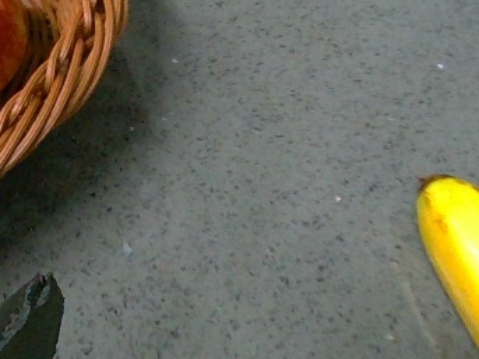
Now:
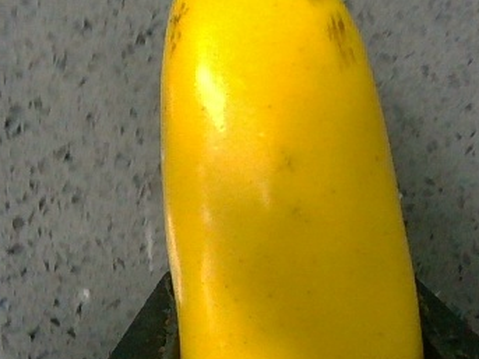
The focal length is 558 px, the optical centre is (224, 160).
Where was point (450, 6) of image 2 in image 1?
out of view
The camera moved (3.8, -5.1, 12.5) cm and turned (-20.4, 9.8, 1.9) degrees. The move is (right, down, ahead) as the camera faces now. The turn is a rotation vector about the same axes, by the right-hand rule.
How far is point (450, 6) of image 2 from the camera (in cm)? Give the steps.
In image 1: out of view, so can't triangulate
Depth ~ 15.2 cm
